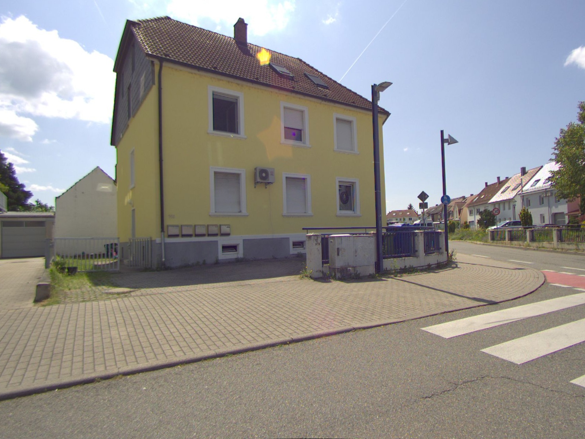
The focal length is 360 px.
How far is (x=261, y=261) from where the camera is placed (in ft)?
41.6

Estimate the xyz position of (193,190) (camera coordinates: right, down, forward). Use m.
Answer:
(-3.68, -1.03, 13.64)

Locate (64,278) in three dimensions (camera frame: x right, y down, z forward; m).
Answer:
(-5.96, 1.49, 9.78)

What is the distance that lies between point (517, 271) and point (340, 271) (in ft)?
17.8

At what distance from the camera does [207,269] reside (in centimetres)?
1121

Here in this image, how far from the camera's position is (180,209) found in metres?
13.4

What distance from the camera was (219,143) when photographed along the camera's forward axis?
46.8ft

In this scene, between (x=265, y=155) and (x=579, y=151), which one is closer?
(x=265, y=155)

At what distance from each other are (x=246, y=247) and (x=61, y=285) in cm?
718

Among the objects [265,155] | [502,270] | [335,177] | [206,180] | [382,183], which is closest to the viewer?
[502,270]

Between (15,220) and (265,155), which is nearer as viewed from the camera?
(265,155)

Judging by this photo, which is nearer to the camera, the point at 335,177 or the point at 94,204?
the point at 335,177

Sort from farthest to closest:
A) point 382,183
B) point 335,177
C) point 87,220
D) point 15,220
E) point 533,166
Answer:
point 533,166 > point 15,220 > point 87,220 > point 382,183 > point 335,177

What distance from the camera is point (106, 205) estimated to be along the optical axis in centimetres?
2612

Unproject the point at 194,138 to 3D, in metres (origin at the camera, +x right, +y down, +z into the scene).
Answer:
(-3.65, -2.93, 13.77)

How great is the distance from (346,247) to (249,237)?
19.2 feet

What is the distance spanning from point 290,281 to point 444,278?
4.01 m

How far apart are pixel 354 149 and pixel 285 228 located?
5.57 m

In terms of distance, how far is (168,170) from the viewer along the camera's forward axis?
1320cm

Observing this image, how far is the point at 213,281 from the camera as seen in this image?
8552 millimetres

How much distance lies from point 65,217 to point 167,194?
16.9 meters

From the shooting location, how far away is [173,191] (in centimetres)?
1325

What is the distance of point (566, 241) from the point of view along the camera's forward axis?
19804 mm
